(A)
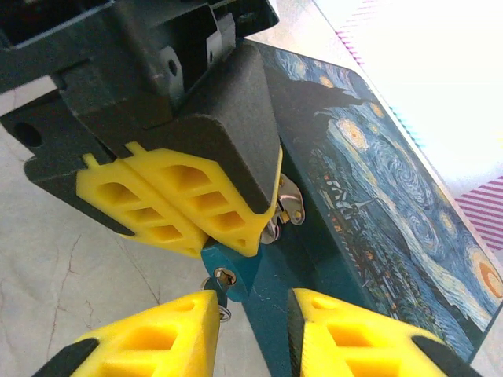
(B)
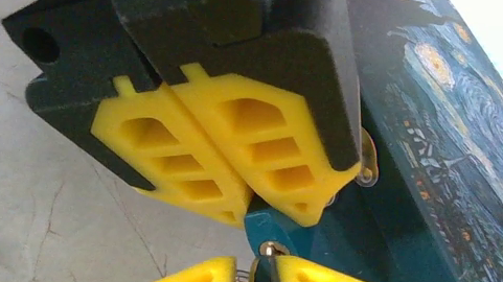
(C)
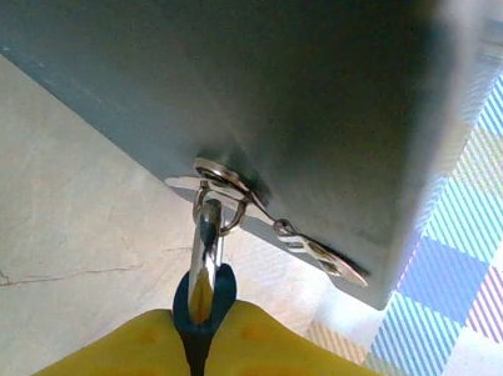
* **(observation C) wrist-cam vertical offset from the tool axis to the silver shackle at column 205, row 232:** up: 0.017 m
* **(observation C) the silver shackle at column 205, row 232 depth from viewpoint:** 0.094 m
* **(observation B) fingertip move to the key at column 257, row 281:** right: 0.000 m, down: 0.003 m and forward: 0.002 m
